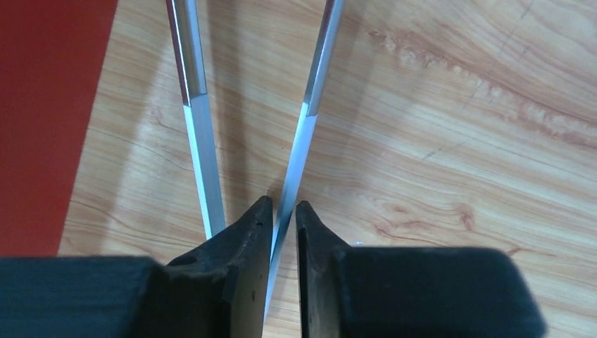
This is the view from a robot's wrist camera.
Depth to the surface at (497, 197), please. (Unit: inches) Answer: ~6.0 in.
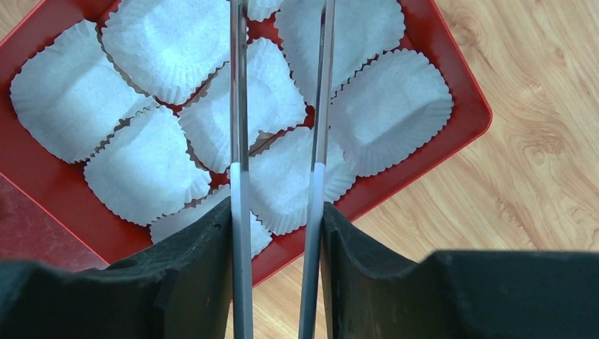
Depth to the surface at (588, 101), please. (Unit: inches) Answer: ~9.9 in.
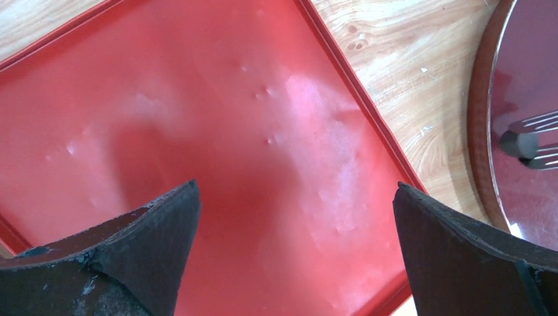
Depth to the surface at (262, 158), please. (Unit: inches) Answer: ~8.0 in.
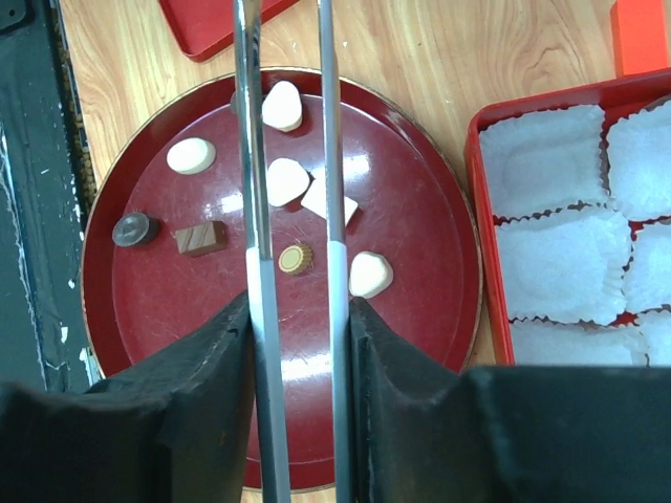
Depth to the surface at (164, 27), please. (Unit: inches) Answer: ~14.6 in.
